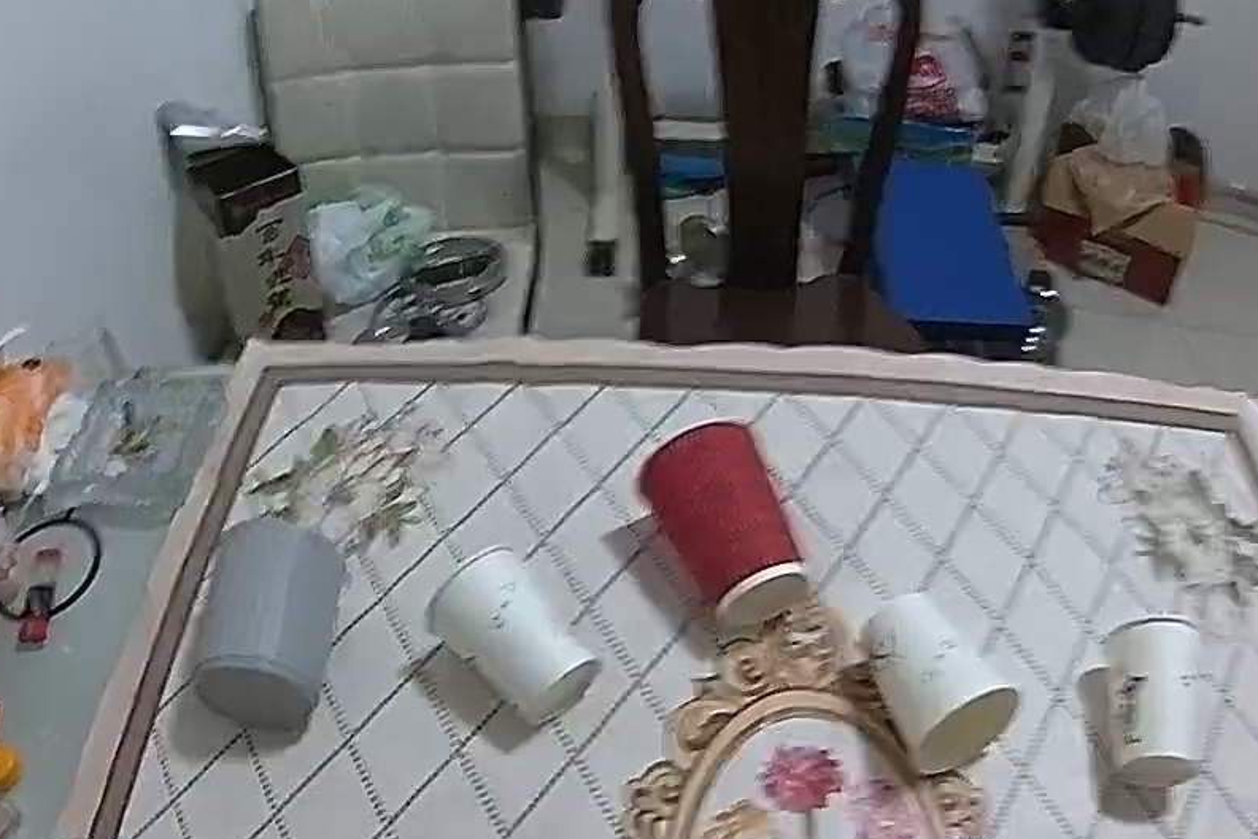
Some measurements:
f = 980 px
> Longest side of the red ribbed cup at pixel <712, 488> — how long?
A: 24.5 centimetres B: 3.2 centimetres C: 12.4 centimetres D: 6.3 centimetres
C
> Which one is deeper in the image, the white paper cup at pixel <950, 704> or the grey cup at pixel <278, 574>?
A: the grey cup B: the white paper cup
A
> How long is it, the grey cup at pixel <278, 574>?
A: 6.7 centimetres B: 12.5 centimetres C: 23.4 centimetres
B
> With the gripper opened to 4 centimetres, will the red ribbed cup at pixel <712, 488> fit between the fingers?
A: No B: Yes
A
